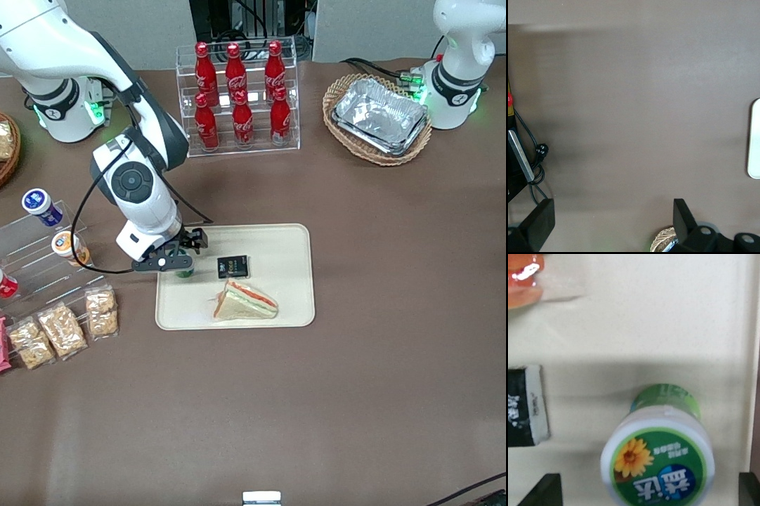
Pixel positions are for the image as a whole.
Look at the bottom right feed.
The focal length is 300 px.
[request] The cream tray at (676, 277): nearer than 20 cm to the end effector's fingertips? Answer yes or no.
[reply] yes
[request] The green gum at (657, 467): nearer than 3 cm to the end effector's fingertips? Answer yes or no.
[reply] yes
